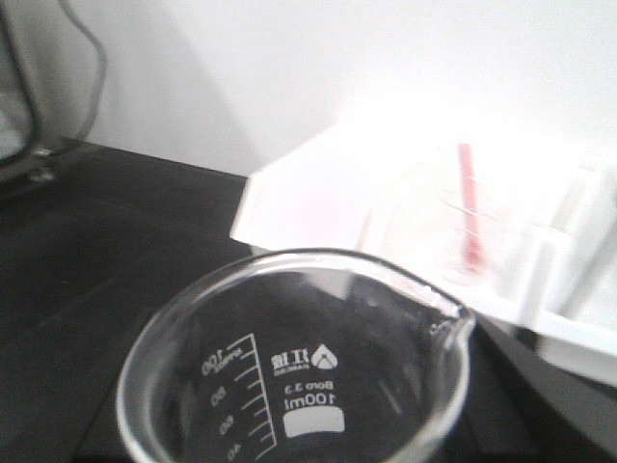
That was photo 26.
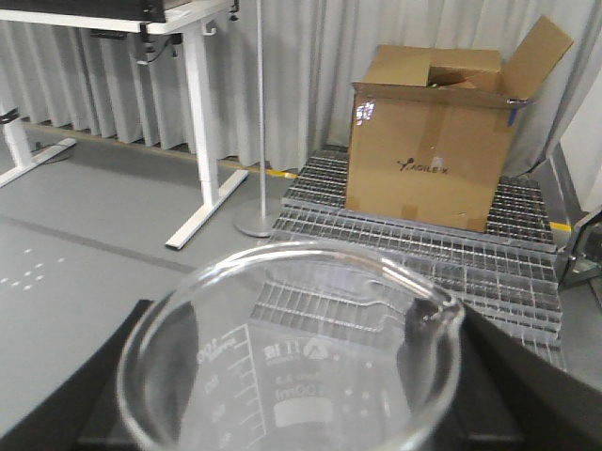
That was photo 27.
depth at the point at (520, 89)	143.6 cm
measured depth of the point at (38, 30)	239.9 cm
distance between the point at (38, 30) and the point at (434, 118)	210.2 cm
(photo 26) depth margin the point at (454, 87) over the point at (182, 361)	46.7 cm
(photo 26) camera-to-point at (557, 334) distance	37.6 cm
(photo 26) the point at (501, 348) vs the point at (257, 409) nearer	the point at (501, 348)
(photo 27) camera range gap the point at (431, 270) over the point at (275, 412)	142.9 cm
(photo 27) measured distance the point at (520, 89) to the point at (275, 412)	154.0 cm
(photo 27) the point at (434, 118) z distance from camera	144.7 cm
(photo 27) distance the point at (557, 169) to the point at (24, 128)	287.7 cm
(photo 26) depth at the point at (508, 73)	52.6 cm
